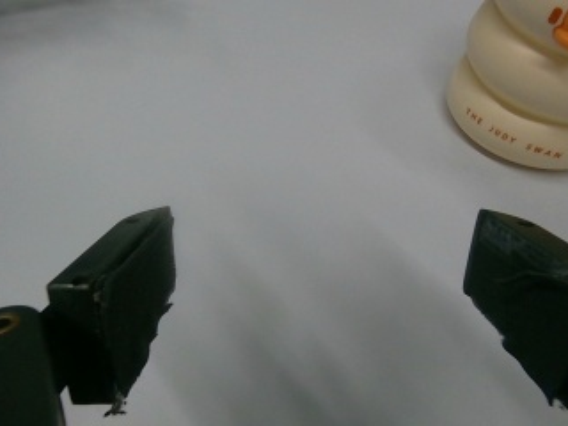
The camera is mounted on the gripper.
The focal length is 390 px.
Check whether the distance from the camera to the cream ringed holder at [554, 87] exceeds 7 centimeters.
yes

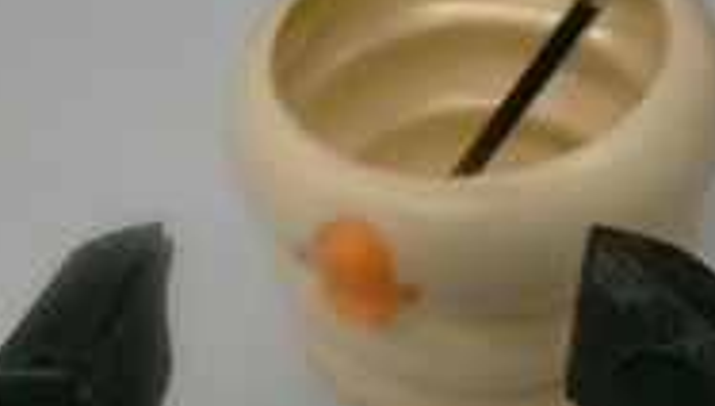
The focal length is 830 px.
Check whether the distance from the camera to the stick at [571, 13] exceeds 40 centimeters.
no

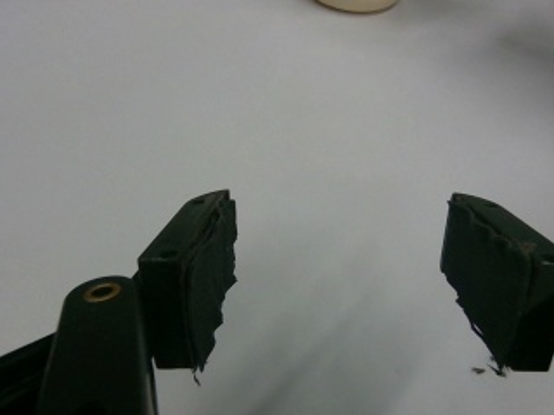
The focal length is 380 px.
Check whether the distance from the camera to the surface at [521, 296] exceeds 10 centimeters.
no

